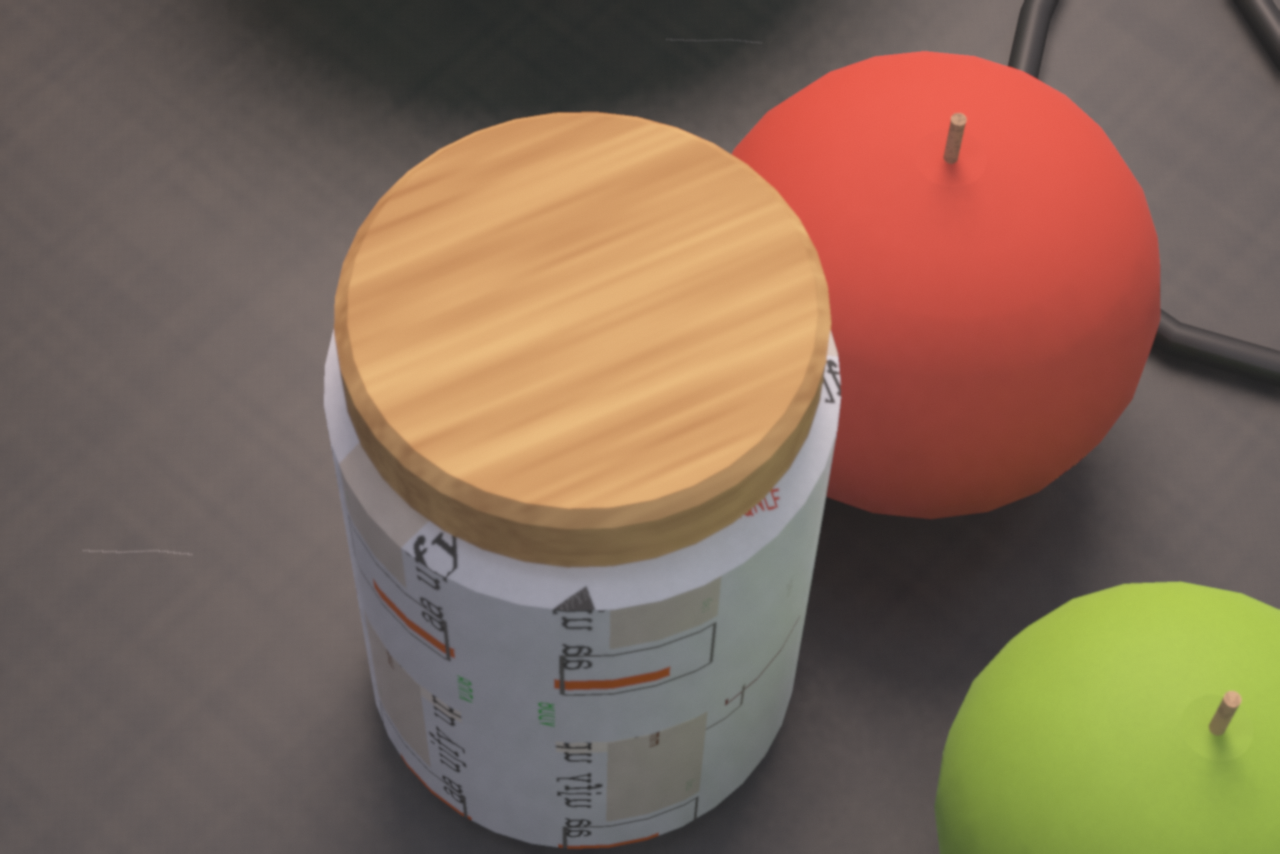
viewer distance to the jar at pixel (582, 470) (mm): 330
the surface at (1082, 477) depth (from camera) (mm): 463
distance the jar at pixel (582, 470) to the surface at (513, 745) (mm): 71
